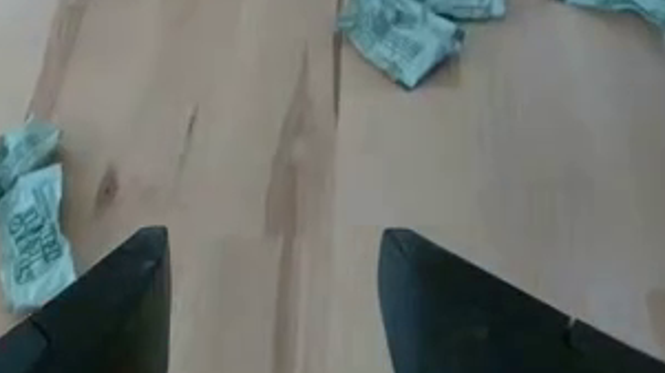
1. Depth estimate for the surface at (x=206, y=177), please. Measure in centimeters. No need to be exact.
About 26 cm.
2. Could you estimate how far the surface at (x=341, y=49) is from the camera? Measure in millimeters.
About 286 mm.
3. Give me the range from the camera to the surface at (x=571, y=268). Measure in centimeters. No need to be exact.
About 22 cm.
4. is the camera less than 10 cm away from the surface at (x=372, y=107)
No.
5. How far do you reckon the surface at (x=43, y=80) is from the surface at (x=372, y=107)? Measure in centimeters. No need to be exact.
About 14 cm.
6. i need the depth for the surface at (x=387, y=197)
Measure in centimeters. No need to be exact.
About 24 cm.
